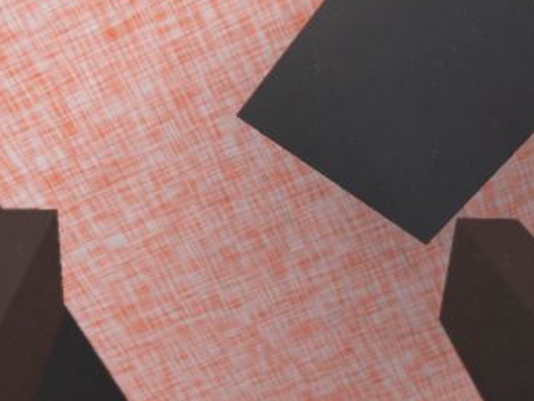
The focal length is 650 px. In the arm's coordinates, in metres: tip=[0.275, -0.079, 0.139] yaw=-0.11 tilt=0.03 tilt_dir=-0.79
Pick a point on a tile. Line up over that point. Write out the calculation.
Tile: pixel (420, 73)
Where the gripper would land: (224, 72)
Gap right in the image ≈ 0.080 m
Gap up in the image ≈ 0.002 m
Image right, in the arm's axes = (cos(yaw), sin(yaw)) = (cos(-0.11), sin(-0.11)) = (0.994, -0.110)
Image up, in the arm's axes = (-sin(yaw), cos(yaw)) = (0.110, 0.994)
Move = gap right × image right + gap up × image up = 0.080 × (0.994, -0.110) + 0.002 × (0.110, 0.994) = (0.080, -0.007) m
Target = tip + move = (0.275, -0.079) + (0.080, -0.007) = (0.355, -0.086) m
Distance to move = √(0.080² + (-0.007)²) = 0.080 m
Lined up already (within 0.02 m)? 0.080 ≥ 0.02, so no
